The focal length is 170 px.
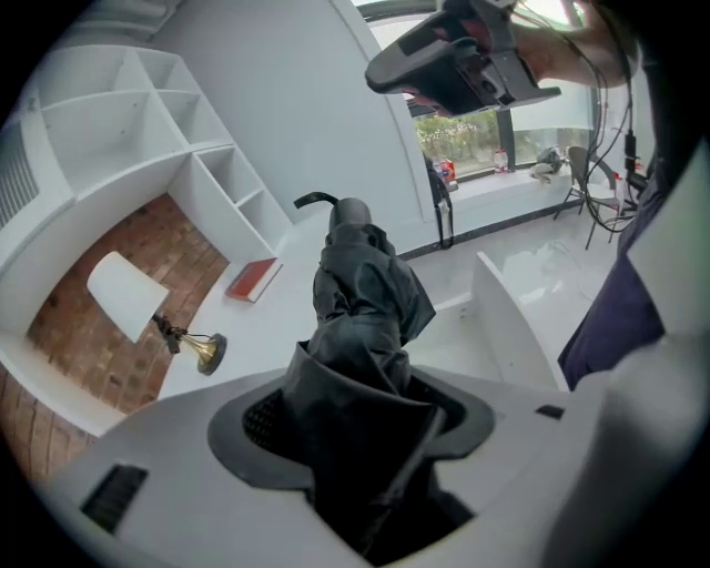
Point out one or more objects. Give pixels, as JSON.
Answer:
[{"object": "umbrella", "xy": [363, 290]}]

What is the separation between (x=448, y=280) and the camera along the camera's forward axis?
115.7 centimetres

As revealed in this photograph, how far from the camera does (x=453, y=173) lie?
113.8 centimetres

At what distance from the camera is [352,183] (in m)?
0.981

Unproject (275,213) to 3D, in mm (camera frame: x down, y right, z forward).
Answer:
(-365, -412, 795)

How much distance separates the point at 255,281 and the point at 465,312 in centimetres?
61.0

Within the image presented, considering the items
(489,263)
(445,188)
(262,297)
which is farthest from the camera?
(445,188)

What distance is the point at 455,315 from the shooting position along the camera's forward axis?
366 millimetres

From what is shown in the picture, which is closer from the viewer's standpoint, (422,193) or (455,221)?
(422,193)

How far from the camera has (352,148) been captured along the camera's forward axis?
0.830 m

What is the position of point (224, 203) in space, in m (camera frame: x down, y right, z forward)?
(-0.289, -0.469, 0.484)

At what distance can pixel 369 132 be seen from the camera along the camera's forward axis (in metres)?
0.771

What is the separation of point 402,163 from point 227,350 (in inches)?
49.05

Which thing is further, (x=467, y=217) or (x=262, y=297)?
(x=467, y=217)

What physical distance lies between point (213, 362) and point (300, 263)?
387mm

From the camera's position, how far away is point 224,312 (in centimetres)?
52.9

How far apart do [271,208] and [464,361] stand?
0.991 metres

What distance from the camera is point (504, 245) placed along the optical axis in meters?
1.101
